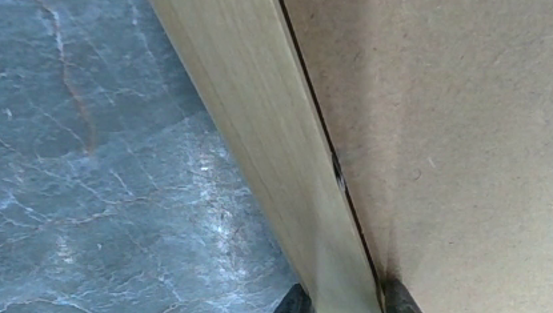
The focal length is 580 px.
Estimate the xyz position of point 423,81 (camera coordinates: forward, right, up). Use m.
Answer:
(0.105, 0.027, 0.014)

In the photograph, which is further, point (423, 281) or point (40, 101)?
point (423, 281)

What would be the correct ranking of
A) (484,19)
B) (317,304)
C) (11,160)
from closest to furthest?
(484,19) → (11,160) → (317,304)

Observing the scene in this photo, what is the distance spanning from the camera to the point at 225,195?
127mm

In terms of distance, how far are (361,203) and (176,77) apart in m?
0.047

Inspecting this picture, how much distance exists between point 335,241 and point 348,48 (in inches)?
1.85

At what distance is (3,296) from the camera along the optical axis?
0.147 meters

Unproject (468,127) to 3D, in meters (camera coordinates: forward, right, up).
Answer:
(0.112, 0.038, 0.006)

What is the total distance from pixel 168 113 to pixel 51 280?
61mm

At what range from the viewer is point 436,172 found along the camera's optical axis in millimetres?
120

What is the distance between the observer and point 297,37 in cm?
9.8

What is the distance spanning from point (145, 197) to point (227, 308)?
47mm

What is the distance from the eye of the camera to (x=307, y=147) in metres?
0.110

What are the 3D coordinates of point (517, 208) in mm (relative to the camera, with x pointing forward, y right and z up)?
(128, 56, -12)

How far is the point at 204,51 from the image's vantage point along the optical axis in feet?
0.315

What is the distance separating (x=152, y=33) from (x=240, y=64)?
1.5 centimetres

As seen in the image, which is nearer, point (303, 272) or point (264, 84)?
point (264, 84)

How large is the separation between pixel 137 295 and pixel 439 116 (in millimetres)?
89

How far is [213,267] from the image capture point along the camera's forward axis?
144 mm

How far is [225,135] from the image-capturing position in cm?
10.8

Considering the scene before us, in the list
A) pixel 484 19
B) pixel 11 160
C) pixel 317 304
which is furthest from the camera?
pixel 317 304

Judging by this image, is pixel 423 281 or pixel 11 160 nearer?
pixel 11 160

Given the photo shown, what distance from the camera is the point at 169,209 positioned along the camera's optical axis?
129mm
